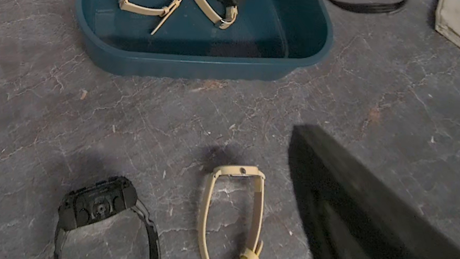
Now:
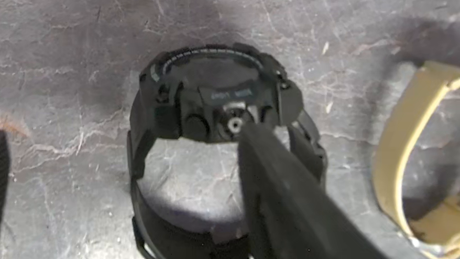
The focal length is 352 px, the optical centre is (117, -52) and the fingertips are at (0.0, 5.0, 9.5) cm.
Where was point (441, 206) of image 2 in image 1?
out of view
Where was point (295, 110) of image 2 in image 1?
[133, 199]
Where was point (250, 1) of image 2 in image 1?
[120, 154]
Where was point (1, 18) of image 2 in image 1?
out of view
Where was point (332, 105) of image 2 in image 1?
[172, 210]
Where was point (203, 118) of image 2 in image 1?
[87, 210]
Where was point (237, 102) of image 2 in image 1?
[101, 195]
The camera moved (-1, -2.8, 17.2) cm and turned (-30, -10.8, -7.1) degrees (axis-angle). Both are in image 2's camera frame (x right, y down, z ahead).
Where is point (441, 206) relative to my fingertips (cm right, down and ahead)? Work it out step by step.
In image 1: out of view, so can't triangulate
Estimated depth: about 15.2 cm
Right of the camera: about 14.0 cm
Down from the camera: about 10.5 cm
From the fingertips = (right, down, depth) - fingertips = (14.0, 10.5, 15.2) - (0.0, 5.0, 9.5) = (14.0, 5.5, 5.7) cm
Would closing now pinch that exact spot? no
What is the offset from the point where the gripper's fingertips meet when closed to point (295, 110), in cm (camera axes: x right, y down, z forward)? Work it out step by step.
In image 1: (133, 199)
Lens distortion: small, but non-square pixels can throw off triangulation
Estimated depth: about 12.2 cm
Right of the camera: about 6.2 cm
Down from the camera: about 5.3 cm
From the fingertips = (right, down, depth) - fingertips = (6.2, 5.3, 12.2) - (0.0, 5.0, 9.5) = (6.2, 0.3, 2.7) cm
Would closing now pinch that exact spot? no
